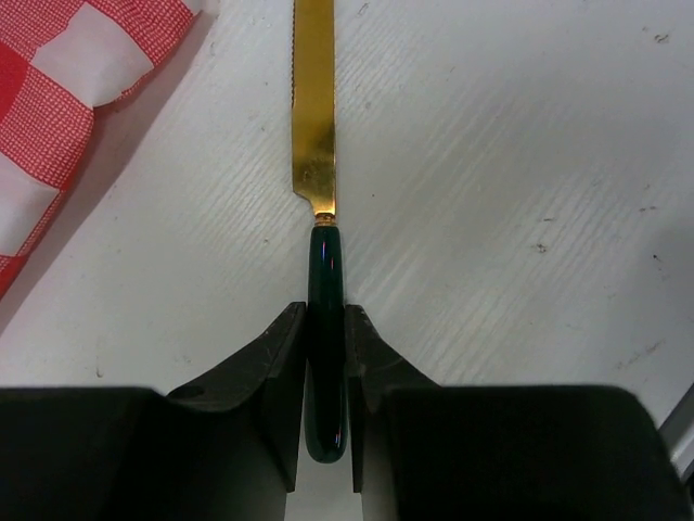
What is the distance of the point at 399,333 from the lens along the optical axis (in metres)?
0.152

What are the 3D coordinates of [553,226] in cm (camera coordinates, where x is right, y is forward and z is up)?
(7.4, 15.3, 1.5)

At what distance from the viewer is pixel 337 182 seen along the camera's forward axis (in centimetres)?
15.3

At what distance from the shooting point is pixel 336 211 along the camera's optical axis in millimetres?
153

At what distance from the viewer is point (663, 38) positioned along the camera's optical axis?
0.154 meters

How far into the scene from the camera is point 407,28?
15.4 cm

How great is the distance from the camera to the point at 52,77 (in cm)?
13.4

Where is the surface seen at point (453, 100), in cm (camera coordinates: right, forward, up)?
(3.8, 15.4, 6.0)

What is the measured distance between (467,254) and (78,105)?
0.453 feet

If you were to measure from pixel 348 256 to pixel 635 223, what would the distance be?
0.105m

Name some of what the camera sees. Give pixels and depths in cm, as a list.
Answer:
- knife [316,130]: 15.1 cm
- table [521,163]: 15.3 cm
- cloth [65,98]: 13.3 cm

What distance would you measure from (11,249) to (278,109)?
0.332ft

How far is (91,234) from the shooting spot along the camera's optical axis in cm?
15.3

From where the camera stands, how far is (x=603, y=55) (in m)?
0.154

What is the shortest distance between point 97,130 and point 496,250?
0.152 m
